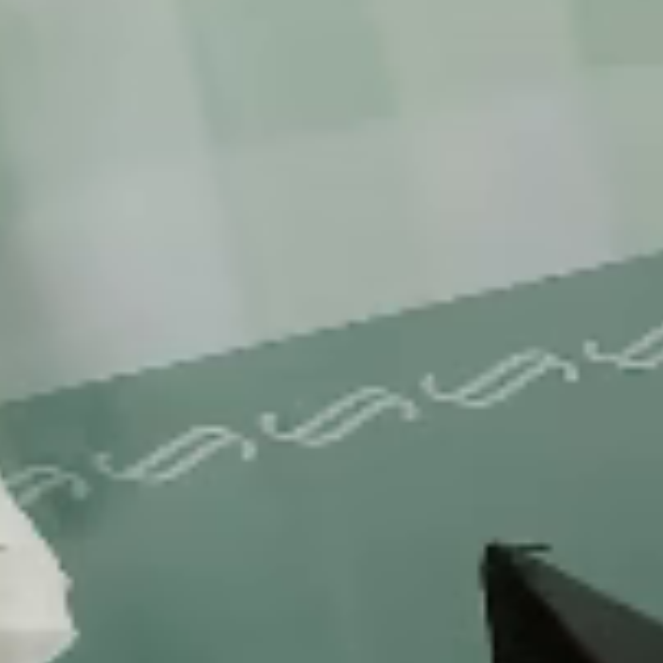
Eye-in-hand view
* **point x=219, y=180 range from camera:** 0.308 m
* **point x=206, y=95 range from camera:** 0.305 m
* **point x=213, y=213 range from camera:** 0.308 m
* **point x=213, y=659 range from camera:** 0.317 m
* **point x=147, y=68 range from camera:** 0.303 m
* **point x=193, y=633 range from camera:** 0.316 m
